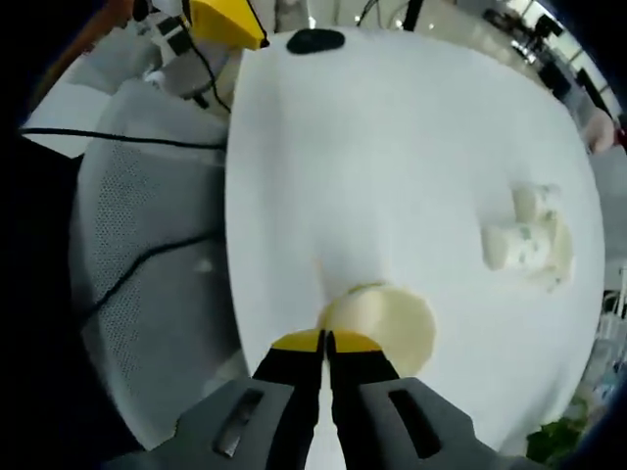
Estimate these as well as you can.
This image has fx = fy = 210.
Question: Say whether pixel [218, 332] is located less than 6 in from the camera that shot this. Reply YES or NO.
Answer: NO

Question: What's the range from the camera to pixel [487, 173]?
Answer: 21.7 cm

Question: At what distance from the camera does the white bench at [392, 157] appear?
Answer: 22.3 cm

